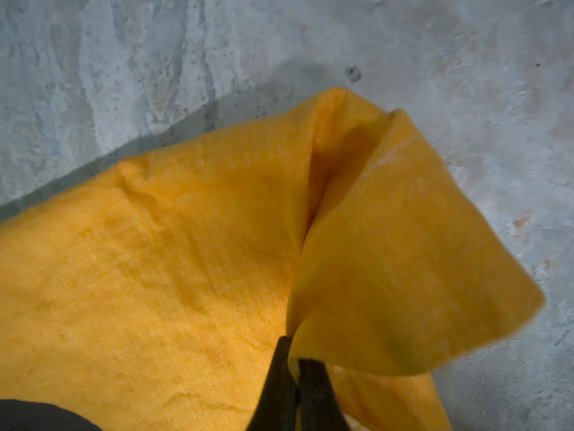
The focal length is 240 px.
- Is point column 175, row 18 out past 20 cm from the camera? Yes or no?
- No
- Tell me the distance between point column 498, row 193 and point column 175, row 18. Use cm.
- Approx. 17.6 cm
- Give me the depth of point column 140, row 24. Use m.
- Approx. 0.105 m
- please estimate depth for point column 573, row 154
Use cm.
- Approx. 12.4 cm
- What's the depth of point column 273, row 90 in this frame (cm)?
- Approx. 11.4 cm
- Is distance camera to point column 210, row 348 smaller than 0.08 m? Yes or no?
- No
